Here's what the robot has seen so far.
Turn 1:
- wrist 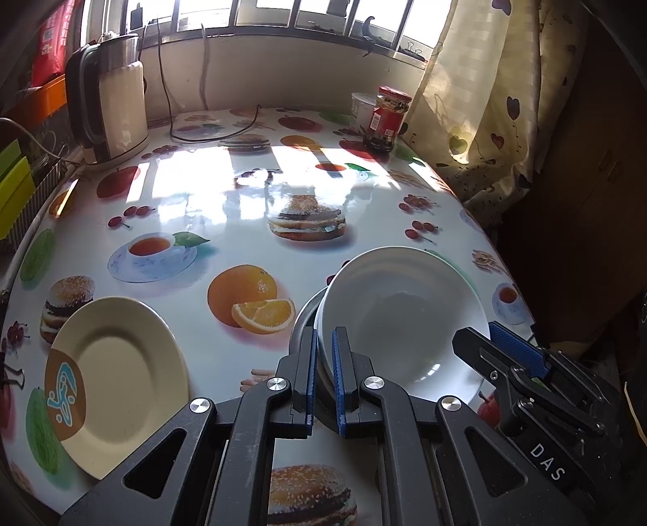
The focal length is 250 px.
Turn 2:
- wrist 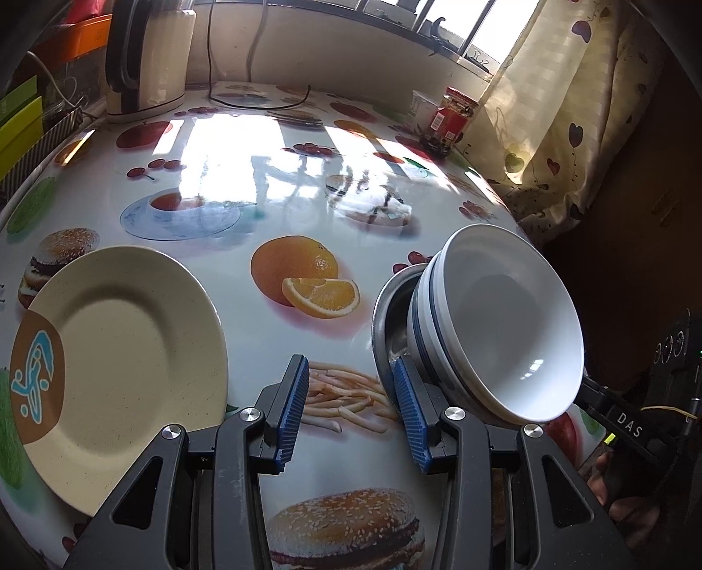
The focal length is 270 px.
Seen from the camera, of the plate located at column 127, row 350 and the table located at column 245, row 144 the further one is the table.
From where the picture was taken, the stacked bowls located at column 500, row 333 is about 153 millimetres away.
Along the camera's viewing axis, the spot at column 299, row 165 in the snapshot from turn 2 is 269 millimetres out.
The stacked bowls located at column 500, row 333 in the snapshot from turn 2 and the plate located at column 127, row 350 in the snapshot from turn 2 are 218 millimetres apart.
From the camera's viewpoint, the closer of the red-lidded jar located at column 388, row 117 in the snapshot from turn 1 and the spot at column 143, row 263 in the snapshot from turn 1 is the spot at column 143, row 263 in the snapshot from turn 1.
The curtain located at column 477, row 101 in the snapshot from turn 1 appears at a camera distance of 396 millimetres.
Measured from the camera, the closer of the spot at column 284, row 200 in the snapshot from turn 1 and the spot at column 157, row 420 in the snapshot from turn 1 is the spot at column 157, row 420 in the snapshot from turn 1.
